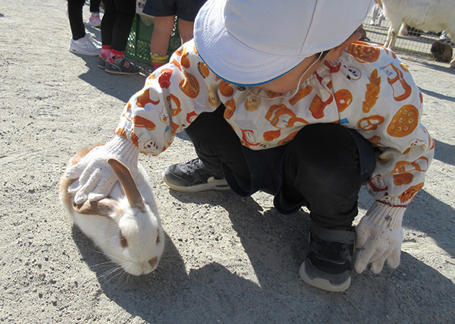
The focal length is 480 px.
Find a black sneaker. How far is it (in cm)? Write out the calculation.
Position in the image: (329, 259)
Edges: (323, 289), (334, 230)
Size in pixels = √((334 - 323)² + (289 - 230)²) = 60 px
Actual size ≈ 11.5 cm
Distance from the camera = focal length · actual size / size in pixels = 480 · 11.5 / 60 = 92.0 cm
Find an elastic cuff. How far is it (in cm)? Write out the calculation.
Position in the image: (387, 214)
Edges: (368, 209), (402, 218)
Size in pixels = √((402 - 368)² + (218 - 209)²) = 35 px
Actual size ≈ 6.7 cm
Distance from the camera = focal length · actual size / size in pixels = 480 · 6.7 / 35 = 91.9 cm
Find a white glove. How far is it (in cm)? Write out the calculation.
Position in the image: (100, 169)
Edges: (71, 193), (132, 142)
Size in pixels = √((132 - 71)² + (193 - 142)²) = 80 px
Actual size ≈ 14.9 cm
Distance from the camera = focal length · actual size / size in pixels = 480 · 14.9 / 80 = 89.4 cm
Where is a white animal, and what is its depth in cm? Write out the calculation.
Position in the image: (120, 218)
Edges: (74, 155), (155, 268)
Size in pixels = √((155 - 74)² + (268 - 155)²) = 139 px
Actual size ≈ 25.4 cm
Distance from the camera = focal length · actual size / size in pixels = 480 · 25.4 / 139 = 87.7 cm
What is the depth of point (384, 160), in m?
0.912
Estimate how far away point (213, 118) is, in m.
0.984
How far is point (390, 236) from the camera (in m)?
0.917
